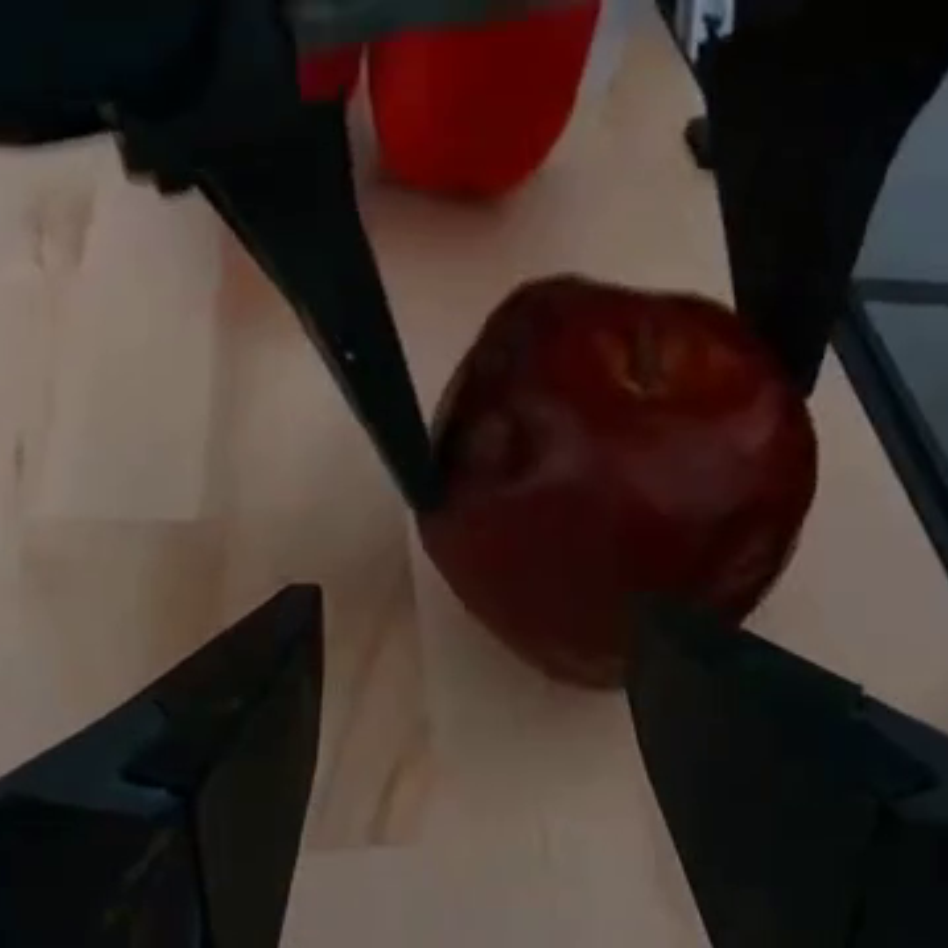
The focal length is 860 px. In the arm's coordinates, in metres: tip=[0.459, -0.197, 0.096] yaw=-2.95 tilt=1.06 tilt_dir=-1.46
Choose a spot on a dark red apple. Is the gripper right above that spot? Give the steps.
Dark red apple: at (621, 431)
Where the gripper would land: (395, 846)
Error right in the image ~ 0.024 m
Error up in the image ~ 0.040 m
Image right, in the arm's axes = (cos(yaw), sin(yaw)) = (cos(-2.95), sin(-2.95)) = (-0.982, -0.190)
Image up, in the arm's axes = (-sin(yaw), cos(yaw)) = (0.190, -0.982)
Move = error right * image right + error up * image up = 0.024 * (-0.982, -0.190) + 0.040 * (0.190, -0.982) = (-0.016, -0.044) m
Goal = tip + move = (0.459, -0.197) + (-0.016, -0.044) = (0.443, -0.241) m
Distance to move = sqrt((-0.016)**2 + (-0.044)**2) = 0.047 m
Lined up (within 0.02 m)? 0.047 >= 0.02, so no
